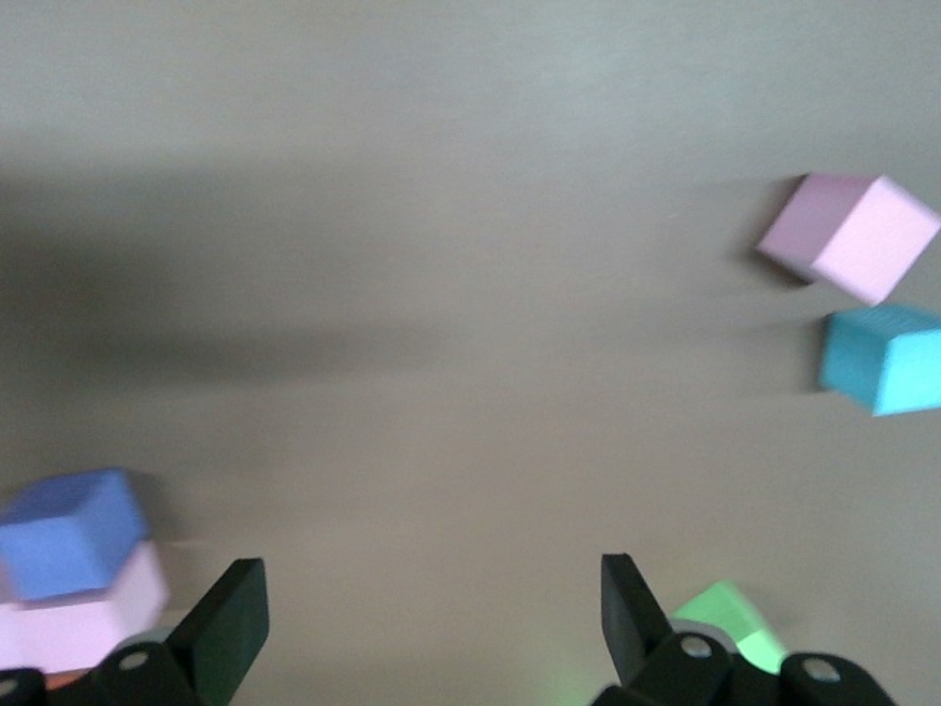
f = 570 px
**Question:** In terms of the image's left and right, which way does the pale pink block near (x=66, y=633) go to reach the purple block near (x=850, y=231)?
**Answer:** right

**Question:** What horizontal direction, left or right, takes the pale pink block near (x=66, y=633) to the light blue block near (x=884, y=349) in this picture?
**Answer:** right

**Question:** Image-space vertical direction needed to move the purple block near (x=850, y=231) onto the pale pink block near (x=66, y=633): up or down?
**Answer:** down

